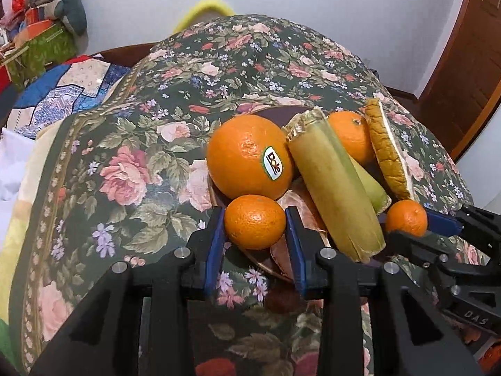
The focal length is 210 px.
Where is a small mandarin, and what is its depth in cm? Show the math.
Location: (255, 221)
Endpoints: (255, 194), (255, 250)
Span in pixels = 250 - 194 = 56 px
Physical span ~ 3.0 cm
Distance from the camera = focal length * physical span / span in pixels = 210 * 3.0 / 56 = 11.2 cm
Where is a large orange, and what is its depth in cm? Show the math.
Location: (245, 153)
Endpoints: (206, 155), (291, 157)
Span in pixels = sqrt((291 - 206)**2 + (157 - 155)**2) = 85 px
Physical span ~ 5.8 cm
Distance from the camera = focal length * physical span / span in pixels = 210 * 5.8 / 85 = 14.3 cm
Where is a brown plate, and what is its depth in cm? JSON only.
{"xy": [284, 273], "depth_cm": 12.1}
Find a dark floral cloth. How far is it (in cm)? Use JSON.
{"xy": [124, 150], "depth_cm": 16.9}
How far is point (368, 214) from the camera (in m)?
0.13
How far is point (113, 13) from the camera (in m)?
0.90
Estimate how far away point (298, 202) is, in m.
0.15
